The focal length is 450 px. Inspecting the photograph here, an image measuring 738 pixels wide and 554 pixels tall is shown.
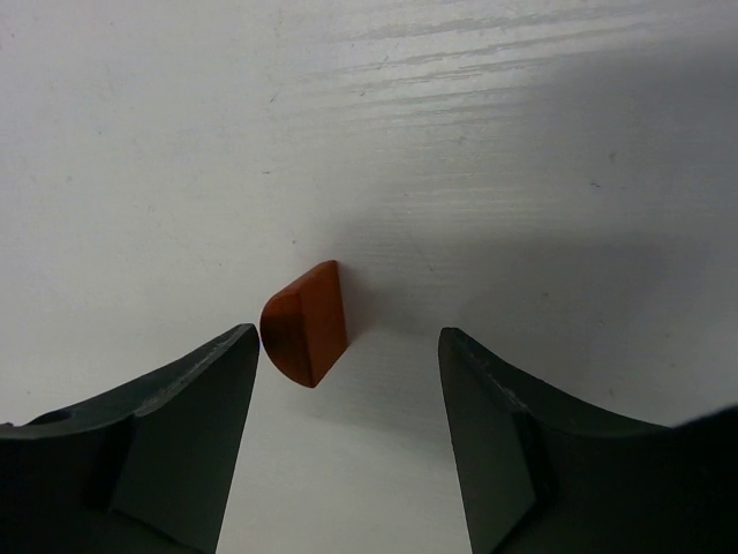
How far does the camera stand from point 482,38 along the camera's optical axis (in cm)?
12.2

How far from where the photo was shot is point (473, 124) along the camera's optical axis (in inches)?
5.13

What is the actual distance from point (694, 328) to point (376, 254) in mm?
98

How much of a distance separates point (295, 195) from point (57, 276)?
0.15 metres

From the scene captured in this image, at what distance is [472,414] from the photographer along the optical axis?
0.11m

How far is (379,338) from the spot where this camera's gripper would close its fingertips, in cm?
2.2

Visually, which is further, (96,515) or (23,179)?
(23,179)

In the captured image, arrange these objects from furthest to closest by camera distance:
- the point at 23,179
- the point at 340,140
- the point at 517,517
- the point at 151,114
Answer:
the point at 23,179
the point at 151,114
the point at 340,140
the point at 517,517

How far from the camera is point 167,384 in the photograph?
9.2 cm

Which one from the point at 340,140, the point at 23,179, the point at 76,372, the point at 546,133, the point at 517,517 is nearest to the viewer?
the point at 517,517

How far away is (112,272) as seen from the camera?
0.679 ft

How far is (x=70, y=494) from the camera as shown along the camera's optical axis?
5.6 cm

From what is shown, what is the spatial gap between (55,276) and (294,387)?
0.448 ft

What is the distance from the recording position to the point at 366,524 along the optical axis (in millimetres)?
208

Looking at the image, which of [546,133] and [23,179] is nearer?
[546,133]

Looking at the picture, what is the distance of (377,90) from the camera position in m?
0.14

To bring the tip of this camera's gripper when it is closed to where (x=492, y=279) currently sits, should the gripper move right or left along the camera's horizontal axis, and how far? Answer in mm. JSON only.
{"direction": "right", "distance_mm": 47}

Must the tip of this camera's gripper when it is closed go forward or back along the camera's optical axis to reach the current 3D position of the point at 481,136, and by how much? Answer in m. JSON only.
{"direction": "back", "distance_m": 0.019}

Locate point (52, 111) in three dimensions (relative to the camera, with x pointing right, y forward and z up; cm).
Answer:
(-13.0, 18.5, 7.2)

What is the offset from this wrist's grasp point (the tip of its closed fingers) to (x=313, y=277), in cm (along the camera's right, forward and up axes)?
(-1.2, 0.1, 1.9)

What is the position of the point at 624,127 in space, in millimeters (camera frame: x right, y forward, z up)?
(69, 118, 41)

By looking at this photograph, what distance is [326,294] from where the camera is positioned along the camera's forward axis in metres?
0.16

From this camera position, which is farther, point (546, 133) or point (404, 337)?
point (404, 337)

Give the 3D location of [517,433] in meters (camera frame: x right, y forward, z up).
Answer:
(0.027, 0.078, -0.026)

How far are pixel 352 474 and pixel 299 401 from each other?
4.1 centimetres

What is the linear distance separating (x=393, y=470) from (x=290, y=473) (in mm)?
55

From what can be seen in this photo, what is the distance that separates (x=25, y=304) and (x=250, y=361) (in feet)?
0.57
